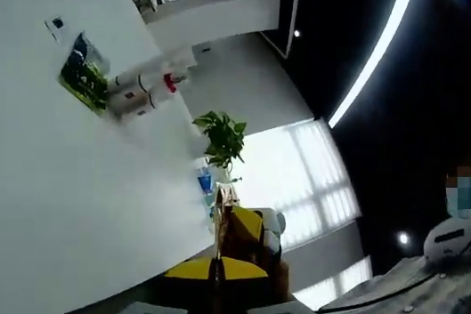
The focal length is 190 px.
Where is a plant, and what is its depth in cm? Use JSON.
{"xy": [222, 138], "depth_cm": 112.4}
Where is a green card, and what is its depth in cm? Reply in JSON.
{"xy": [84, 76], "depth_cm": 22.7}
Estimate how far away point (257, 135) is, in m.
2.633
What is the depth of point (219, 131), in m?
1.143
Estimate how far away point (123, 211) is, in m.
0.275
